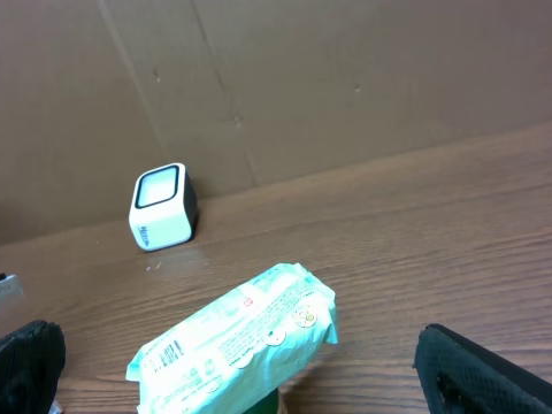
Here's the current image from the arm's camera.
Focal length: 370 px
1. Tell me how far into the scene point (355,281) sits, measured from the camera.
[A] 37 centimeters
[B] 19 centimeters
[C] 26 centimeters
[A]
2. depth from camera for point (160,347)
[A] 77 centimeters
[B] 41 centimeters
[C] 22 centimeters
[C]
3. Point (33,271) — depth?
[A] 41 centimeters
[B] 61 centimeters
[C] 27 centimeters
[B]
